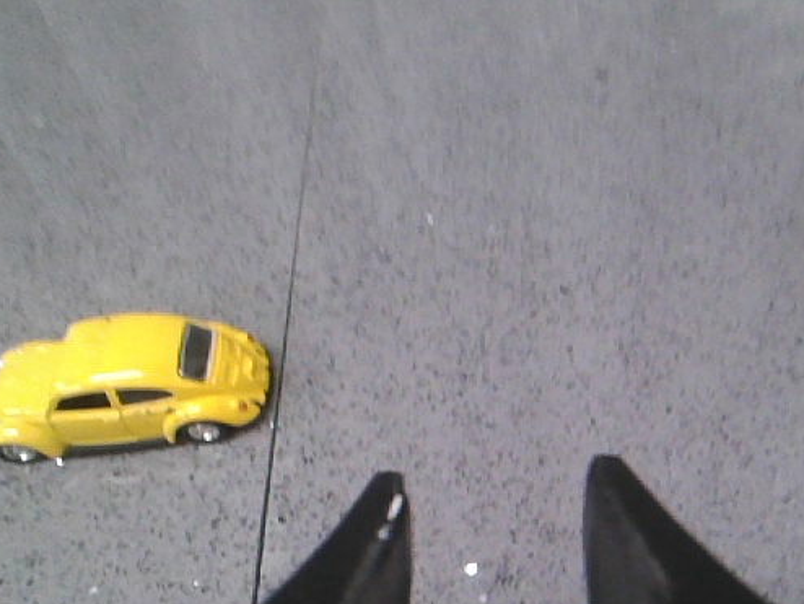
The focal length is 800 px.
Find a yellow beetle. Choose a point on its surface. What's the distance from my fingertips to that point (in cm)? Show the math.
Where the fingertips would meet: pixel (510, 525), depth ≈ 11.7 cm
Yellow beetle: pixel (124, 388), depth ≈ 29.1 cm
Forward = object depth - fingertip depth = 29.1 - 11.7 = 17.4 cm
Right of the fingertips ≈ -13.5 cm
Down from the fingertips ≈ -0.2 cm
Total distance = √(forward² + right² + down²) = √(17.4² + (-13.5)² + (-0.2)²) = 22.0 cm
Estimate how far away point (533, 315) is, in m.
0.349
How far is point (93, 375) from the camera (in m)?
0.291
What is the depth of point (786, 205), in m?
0.389
